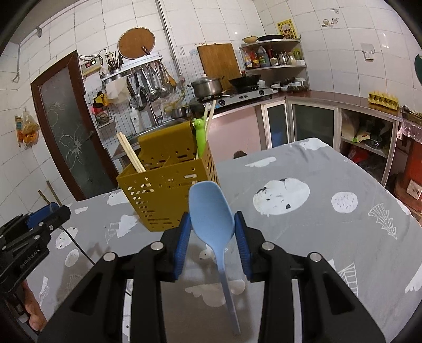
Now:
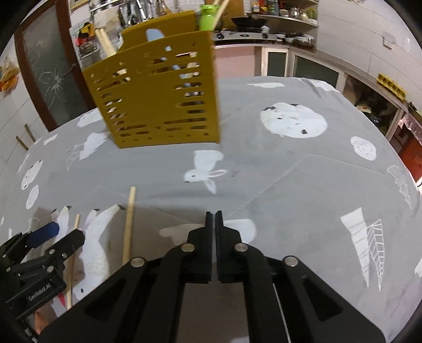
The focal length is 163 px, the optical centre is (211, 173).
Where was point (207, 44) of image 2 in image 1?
[203, 167]
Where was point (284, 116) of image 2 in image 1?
[272, 196]
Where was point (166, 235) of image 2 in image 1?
[189, 291]
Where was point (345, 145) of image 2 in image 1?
[325, 206]
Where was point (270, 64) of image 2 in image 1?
[271, 119]
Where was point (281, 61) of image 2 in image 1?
[281, 113]
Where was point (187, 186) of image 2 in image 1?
[201, 262]
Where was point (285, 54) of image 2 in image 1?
[283, 105]
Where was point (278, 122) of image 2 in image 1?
[267, 203]
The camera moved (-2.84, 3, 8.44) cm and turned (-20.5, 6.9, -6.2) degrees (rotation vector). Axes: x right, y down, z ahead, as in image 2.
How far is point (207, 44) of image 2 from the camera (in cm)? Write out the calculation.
In image 1: (203, 167)
Lens distortion: too large to triangulate
Depth by eye ≈ 10.9 cm
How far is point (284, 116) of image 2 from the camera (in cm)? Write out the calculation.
In image 1: (272, 196)
Lens distortion: too large to triangulate
Depth by eye ≈ 21.5 cm
